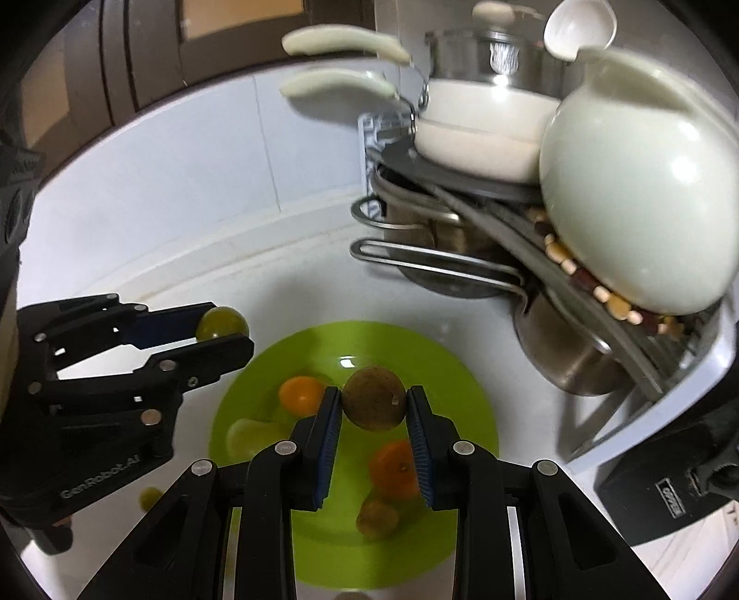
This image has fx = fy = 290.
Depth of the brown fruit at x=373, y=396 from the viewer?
Close to 10.9 centimetres.
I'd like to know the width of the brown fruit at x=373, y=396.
Looks like 2.6 centimetres.
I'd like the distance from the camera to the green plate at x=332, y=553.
I'd say 14.0 centimetres.
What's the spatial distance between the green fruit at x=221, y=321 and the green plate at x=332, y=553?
Around 16.2 centimetres.
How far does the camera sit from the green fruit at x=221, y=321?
The green fruit at x=221, y=321 sits about 12.9 centimetres away.
